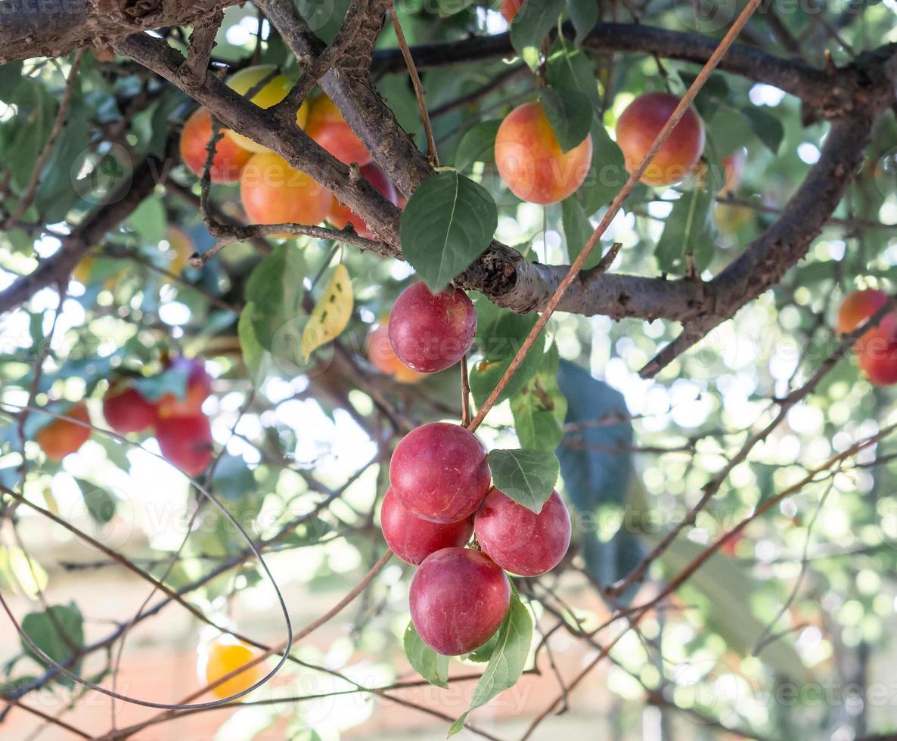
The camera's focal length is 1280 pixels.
(1) Would the cluster of red plum seen at (456, 498) make it through a 20 cm-wide passage?
a: No
b: Yes
Solution: b
(2) Give the true size of the cluster of red plum seen at (456, 498) along its longest axis.
a: 13.3 cm
b: 25.7 cm
Solution: a
(3) What gripper opening do I need for the yellow-orange plum seen at (538, 157)?
a: 2.9 cm
b: 4.5 cm
c: 1.8 cm
Solution: b
